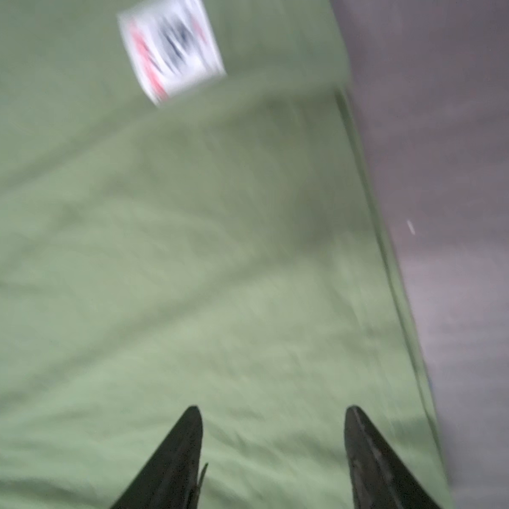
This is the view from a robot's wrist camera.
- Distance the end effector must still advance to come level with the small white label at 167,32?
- about 10.6 centimetres
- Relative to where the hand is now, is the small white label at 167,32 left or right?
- left
